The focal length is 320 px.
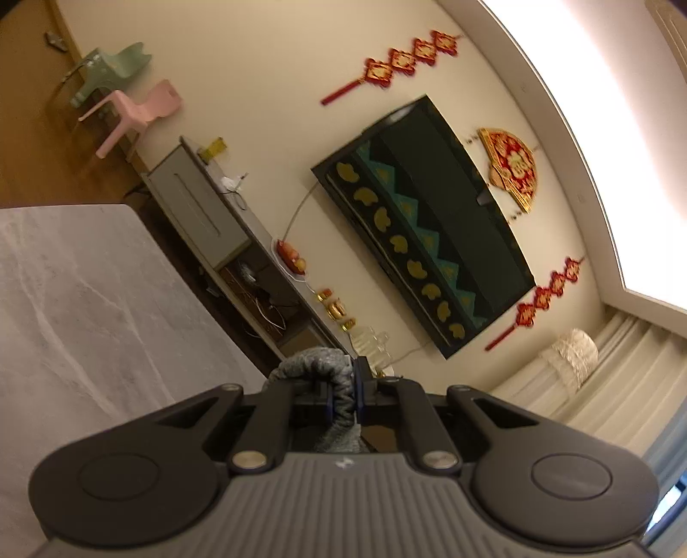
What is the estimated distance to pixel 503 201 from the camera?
5.957ft

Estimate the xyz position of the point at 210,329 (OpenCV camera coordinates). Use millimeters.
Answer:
(-242, 63, 529)

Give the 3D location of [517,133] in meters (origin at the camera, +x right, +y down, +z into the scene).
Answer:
(1.128, -1.061, 1.707)

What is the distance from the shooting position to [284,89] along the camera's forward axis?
1.542 metres

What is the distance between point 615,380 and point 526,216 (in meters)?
1.333

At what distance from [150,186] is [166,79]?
30.82 inches

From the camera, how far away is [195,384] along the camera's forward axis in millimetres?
393

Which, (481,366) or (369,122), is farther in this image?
(481,366)

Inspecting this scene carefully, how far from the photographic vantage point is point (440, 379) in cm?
209.0

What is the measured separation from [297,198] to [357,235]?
394 millimetres

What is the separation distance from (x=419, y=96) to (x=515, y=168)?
0.774 m

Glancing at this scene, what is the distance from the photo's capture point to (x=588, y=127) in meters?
1.341

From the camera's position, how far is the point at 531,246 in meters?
1.905

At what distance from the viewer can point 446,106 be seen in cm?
164.0

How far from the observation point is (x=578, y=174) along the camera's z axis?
161.1cm

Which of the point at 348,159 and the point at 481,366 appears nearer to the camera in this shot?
the point at 348,159

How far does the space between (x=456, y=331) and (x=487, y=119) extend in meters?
1.374

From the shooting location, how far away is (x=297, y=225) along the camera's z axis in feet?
5.746

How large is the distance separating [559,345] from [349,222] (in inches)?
62.67

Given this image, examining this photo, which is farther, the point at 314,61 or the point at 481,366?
the point at 481,366

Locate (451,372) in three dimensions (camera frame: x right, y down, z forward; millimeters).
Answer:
(722, 548, 2084)
